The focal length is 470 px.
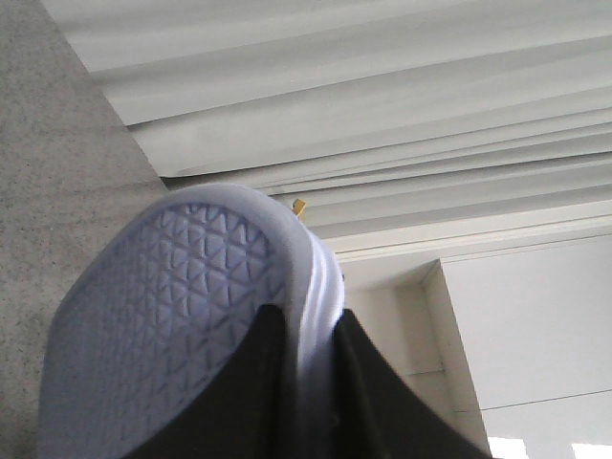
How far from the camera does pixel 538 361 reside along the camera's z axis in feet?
4.58

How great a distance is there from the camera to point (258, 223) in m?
0.14

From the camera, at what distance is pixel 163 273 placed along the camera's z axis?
0.537 feet

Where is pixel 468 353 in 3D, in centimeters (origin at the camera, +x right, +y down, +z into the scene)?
(48.8, 43.2, 143.6)

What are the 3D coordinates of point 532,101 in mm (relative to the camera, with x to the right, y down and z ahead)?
(399, -193, 842)

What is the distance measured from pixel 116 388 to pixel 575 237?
62.47 inches

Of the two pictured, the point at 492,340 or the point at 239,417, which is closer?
the point at 239,417

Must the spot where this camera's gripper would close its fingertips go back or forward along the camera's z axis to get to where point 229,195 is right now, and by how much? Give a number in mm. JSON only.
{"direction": "forward", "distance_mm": 34}

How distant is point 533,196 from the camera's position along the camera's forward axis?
1.23 metres

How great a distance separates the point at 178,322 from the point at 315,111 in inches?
26.87

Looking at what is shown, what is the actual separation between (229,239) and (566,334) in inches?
60.42

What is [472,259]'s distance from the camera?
5.001 feet

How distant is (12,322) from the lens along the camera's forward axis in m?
0.42

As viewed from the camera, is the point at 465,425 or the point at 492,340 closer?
the point at 492,340

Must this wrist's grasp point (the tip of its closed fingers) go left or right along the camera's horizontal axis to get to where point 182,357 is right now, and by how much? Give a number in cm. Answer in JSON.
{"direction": "left", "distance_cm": 3.8}

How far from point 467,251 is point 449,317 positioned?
0.23 metres

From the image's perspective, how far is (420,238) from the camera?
1.40 m

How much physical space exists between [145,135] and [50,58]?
275 mm

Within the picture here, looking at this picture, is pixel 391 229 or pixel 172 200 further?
pixel 391 229

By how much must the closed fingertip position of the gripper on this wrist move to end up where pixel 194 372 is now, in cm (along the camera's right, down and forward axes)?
(-3.3, 1.5, 2.4)

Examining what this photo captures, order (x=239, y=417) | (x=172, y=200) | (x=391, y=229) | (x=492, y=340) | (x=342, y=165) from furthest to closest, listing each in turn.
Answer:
1. (x=492, y=340)
2. (x=391, y=229)
3. (x=342, y=165)
4. (x=172, y=200)
5. (x=239, y=417)

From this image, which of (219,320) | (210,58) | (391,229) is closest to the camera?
(219,320)

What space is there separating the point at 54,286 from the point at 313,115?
18.98 inches

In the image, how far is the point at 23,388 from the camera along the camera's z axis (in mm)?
419

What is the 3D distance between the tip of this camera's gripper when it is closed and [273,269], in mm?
24

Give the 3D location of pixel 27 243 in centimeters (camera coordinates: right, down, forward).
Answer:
(-26.6, 3.1, 45.3)

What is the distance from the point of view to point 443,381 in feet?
5.75
